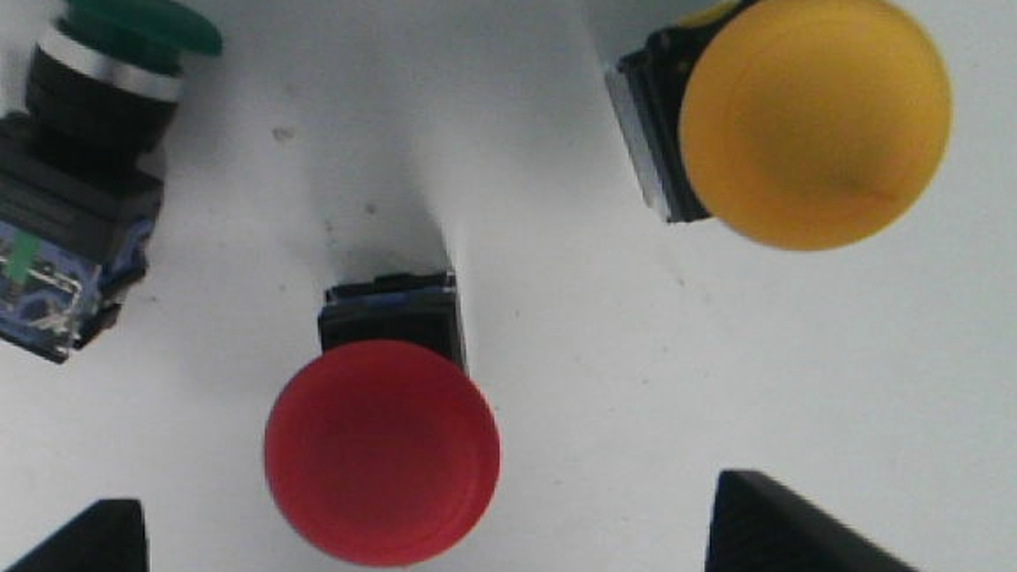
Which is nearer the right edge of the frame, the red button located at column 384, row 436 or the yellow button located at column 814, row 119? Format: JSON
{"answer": "the yellow button"}
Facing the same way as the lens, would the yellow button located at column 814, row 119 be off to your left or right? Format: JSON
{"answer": "right"}
